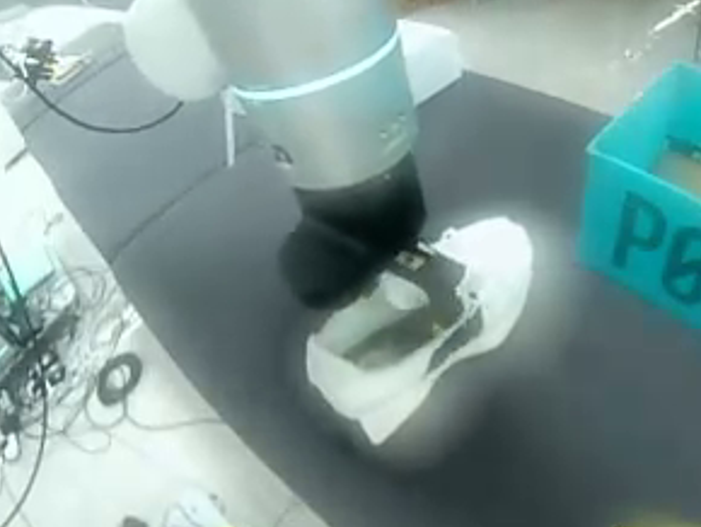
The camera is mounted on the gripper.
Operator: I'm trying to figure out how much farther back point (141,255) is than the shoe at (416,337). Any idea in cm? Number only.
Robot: 32.4
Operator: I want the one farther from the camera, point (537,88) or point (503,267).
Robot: point (537,88)
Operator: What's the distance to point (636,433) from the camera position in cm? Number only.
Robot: 39.8
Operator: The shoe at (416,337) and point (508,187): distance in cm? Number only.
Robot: 31.3
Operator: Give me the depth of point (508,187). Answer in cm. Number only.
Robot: 65.9
